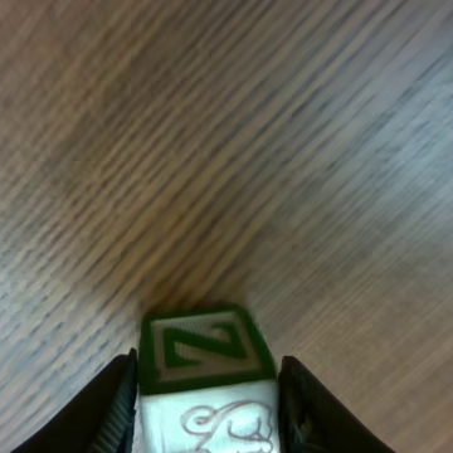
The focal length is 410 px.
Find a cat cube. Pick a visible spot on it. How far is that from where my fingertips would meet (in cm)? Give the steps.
Where the fingertips would meet: at (206, 375), depth ~ 9.5 cm
Cat cube: at (206, 366), depth ~ 8.9 cm
Ahead = object depth - fingertip depth = 8.9 - 9.5 = -0.6 cm
Right of the fingertips ~ 0.0 cm
Down from the fingertips ~ -0.4 cm
Total distance = sqrt(ahead**2 + right**2 + down**2) = sqrt((-0.6)**2 + 0.0**2 + (-0.4)**2) = 0.7 cm
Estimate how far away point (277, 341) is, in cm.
12.3
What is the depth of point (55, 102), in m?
0.09
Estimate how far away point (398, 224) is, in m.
0.12
